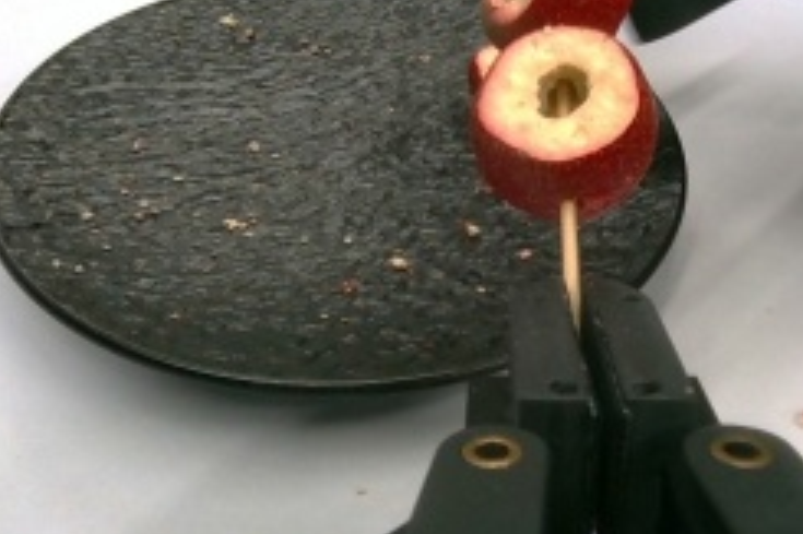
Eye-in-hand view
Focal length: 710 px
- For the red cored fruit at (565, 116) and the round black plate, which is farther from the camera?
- the round black plate
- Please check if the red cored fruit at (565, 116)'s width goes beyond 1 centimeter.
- yes
